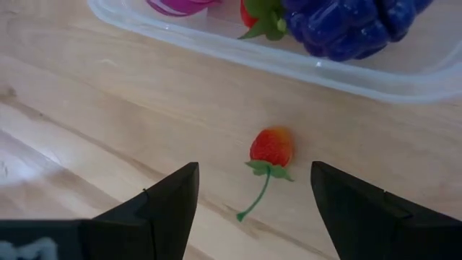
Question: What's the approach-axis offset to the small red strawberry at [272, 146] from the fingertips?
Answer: Approx. 0.020m.

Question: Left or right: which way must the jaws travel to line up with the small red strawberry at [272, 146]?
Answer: That's right.

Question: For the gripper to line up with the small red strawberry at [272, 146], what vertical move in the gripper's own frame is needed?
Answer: Target offset 0.004m up.

